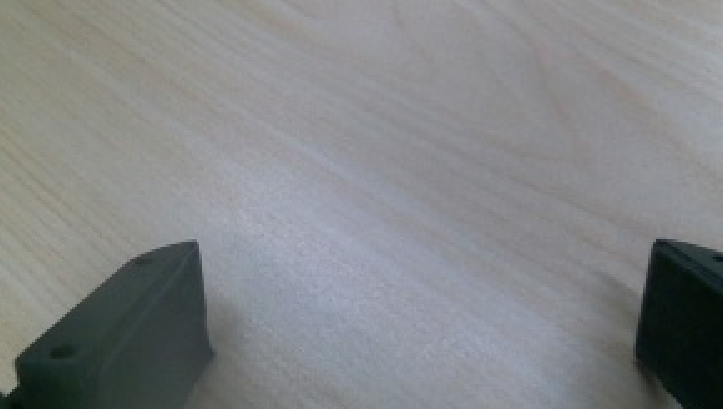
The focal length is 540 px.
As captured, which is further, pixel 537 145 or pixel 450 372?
pixel 537 145

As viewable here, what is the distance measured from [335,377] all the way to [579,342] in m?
0.046

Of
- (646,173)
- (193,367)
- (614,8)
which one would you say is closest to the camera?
(193,367)

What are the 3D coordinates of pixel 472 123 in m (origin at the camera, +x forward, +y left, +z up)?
(0.122, -0.025, 0.018)

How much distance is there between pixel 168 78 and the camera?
13.1 centimetres

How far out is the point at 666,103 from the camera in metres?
0.123

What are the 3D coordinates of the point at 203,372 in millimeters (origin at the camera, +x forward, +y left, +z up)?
(100, 29, -31)

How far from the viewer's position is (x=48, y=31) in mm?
139

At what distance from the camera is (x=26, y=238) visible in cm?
11.3

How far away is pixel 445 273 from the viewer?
107 mm

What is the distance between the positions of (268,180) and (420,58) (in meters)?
0.047

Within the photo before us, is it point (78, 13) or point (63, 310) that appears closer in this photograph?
point (63, 310)

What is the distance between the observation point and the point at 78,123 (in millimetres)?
126

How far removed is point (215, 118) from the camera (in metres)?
0.125

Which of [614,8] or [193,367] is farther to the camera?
[614,8]

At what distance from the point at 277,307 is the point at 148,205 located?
1.44 inches

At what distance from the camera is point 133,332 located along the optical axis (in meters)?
0.066

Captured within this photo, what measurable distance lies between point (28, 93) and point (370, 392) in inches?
4.15

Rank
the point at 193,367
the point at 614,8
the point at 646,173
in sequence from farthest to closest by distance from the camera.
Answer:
the point at 614,8, the point at 646,173, the point at 193,367

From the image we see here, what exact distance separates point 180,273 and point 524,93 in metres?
0.087

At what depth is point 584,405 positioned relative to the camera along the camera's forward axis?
9.5 centimetres

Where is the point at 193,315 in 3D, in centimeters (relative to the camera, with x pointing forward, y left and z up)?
(8.4, 2.6, -1.7)

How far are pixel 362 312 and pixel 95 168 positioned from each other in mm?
67
